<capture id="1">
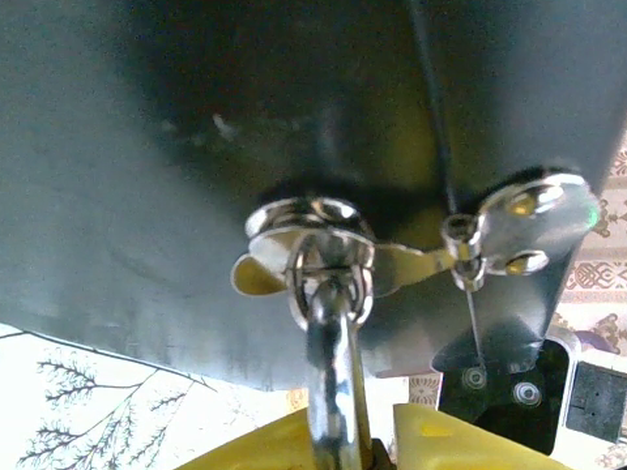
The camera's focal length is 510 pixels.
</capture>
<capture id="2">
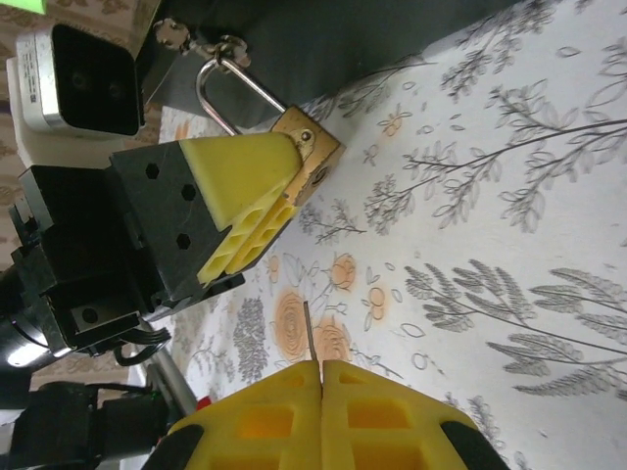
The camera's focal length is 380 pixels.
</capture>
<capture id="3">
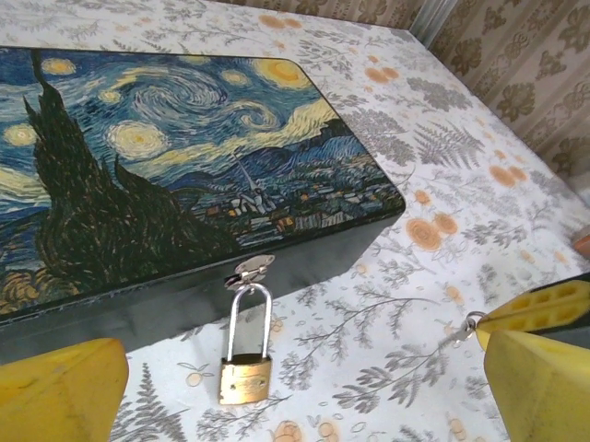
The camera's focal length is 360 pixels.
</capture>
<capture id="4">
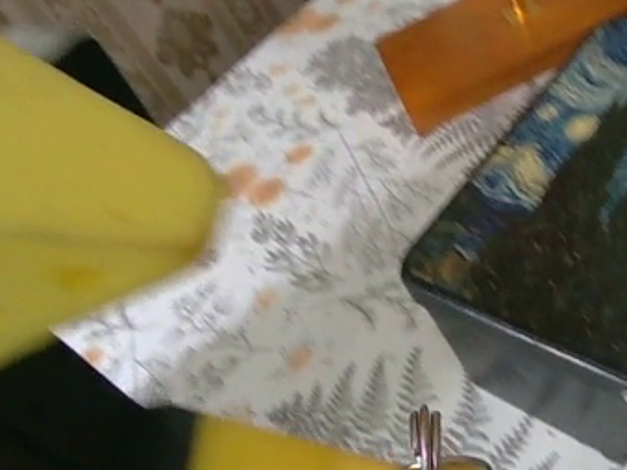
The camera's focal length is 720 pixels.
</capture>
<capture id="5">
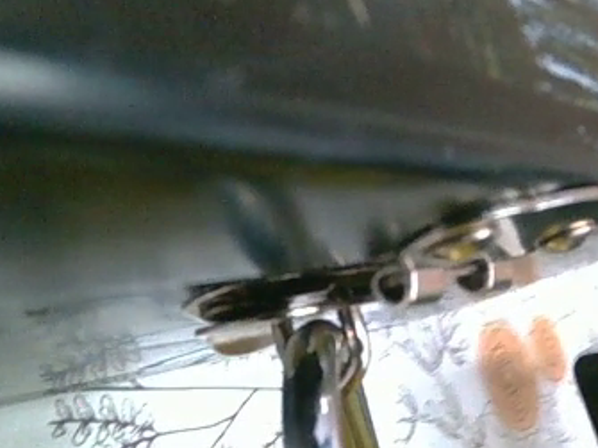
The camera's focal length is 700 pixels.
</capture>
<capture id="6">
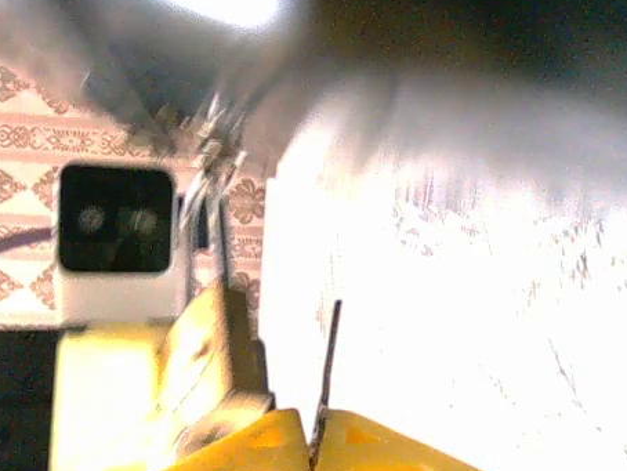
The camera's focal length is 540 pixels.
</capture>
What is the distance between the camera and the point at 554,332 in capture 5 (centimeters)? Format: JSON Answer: {"result_cm": 26.9}
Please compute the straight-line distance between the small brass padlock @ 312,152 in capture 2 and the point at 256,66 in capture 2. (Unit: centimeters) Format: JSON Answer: {"result_cm": 6.2}
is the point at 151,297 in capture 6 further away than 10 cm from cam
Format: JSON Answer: {"result": true}
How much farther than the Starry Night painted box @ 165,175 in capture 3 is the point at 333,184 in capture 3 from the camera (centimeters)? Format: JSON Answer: {"result_cm": 4.1}
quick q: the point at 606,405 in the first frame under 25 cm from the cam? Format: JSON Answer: {"result": true}
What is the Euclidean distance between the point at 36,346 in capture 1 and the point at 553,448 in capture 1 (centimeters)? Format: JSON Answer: {"result_cm": 15.2}
